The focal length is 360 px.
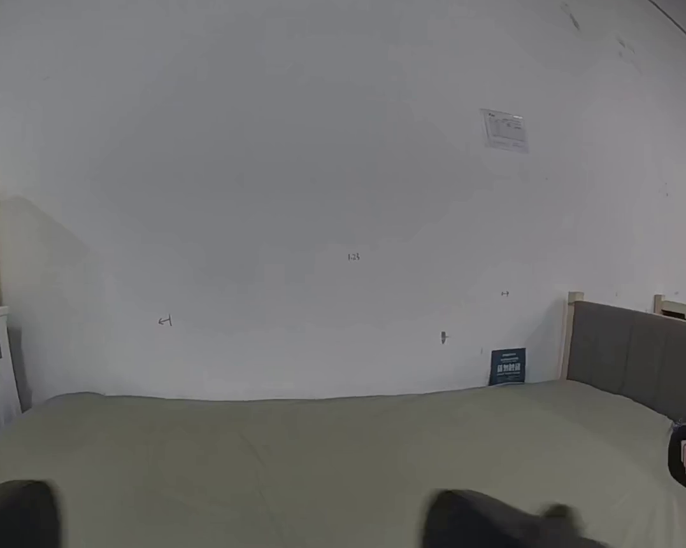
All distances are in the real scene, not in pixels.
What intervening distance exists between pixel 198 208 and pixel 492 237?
105.8 cm

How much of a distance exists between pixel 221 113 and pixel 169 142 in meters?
0.205

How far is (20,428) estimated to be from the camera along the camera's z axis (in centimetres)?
64.6

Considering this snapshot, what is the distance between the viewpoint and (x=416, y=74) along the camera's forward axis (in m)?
1.259

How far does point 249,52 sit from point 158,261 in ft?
2.696

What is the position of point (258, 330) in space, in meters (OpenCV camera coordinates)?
(-0.276, 0.186, 1.153)

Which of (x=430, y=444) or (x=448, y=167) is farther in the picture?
(x=448, y=167)

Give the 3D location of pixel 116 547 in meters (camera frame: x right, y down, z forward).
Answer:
(-0.321, 0.415, 0.358)

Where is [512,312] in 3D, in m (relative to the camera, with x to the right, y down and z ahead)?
(0.675, 0.127, 1.351)

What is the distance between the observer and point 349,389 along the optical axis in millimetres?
1219

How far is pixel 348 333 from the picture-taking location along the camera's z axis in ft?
3.988

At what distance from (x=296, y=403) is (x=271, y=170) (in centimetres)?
76.1

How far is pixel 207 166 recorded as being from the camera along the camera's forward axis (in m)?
1.112

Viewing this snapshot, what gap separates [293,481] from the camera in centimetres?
62.9

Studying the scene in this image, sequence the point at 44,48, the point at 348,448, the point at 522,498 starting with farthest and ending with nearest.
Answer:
the point at 44,48, the point at 348,448, the point at 522,498

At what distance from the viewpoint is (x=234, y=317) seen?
113.6cm

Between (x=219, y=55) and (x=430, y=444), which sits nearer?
(x=430, y=444)

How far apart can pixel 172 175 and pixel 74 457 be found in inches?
35.98

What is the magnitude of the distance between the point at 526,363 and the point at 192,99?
1.599m

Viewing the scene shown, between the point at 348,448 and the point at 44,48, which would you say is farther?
the point at 44,48

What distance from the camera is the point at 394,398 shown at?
1.145 metres

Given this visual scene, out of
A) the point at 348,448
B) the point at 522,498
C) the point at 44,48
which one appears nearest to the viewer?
the point at 522,498

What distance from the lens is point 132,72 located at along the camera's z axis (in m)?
1.046
